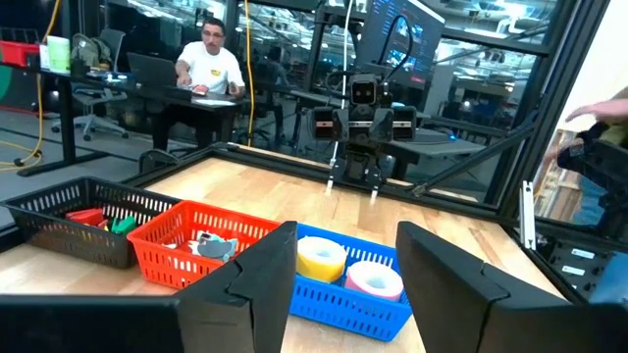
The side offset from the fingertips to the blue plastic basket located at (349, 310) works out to 2.2 centimetres right.
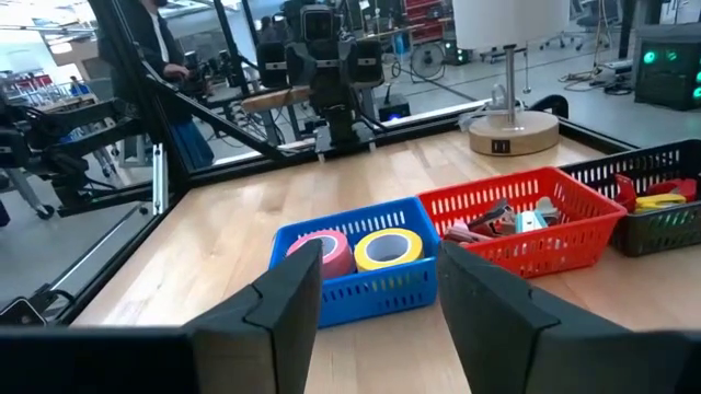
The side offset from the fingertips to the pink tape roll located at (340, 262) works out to 1.9 centimetres left.
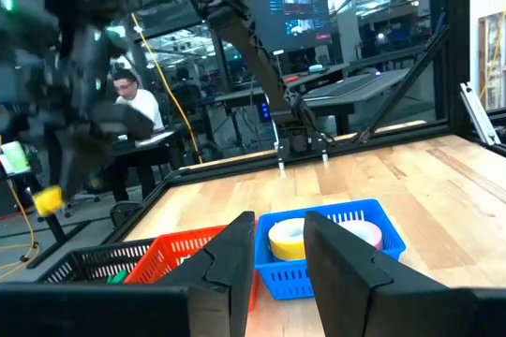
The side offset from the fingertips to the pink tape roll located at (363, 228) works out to 11.6 centimetres right.
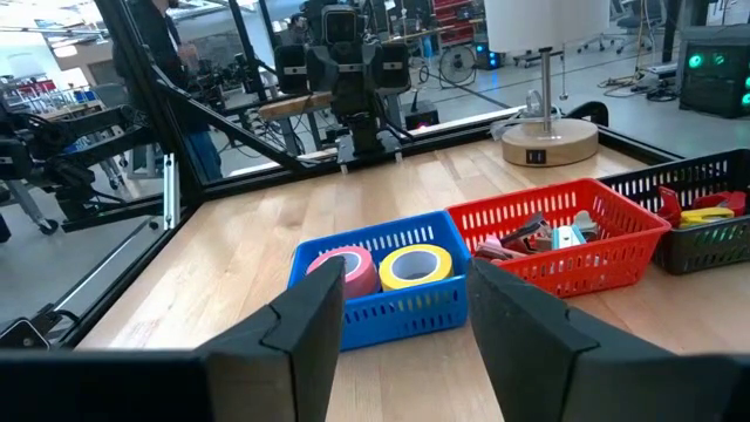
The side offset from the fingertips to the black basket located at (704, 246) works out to 24.8 centimetres right.
